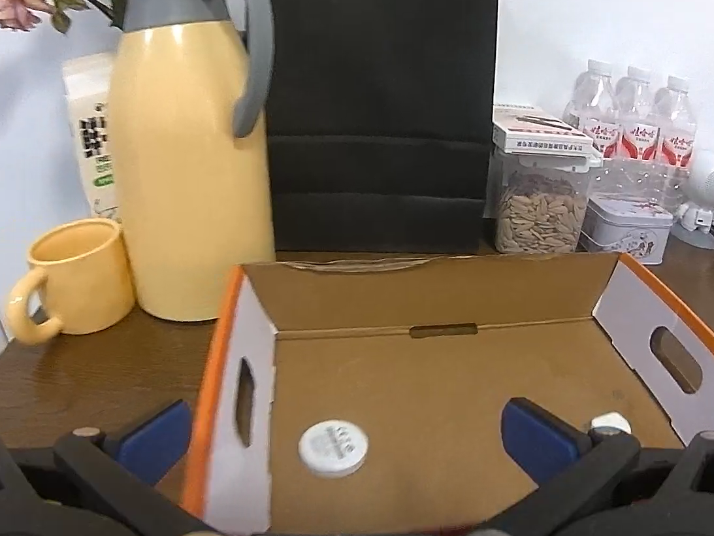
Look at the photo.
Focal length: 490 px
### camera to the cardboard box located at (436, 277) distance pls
Roughly 380 mm.

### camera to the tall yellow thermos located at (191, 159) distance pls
Roughly 354 mm.

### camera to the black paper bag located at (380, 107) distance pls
Roughly 475 mm.

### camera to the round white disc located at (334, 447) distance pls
Roughly 287 mm.

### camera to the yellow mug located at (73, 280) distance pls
Roughly 374 mm.

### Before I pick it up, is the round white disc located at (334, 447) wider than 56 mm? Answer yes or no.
No.

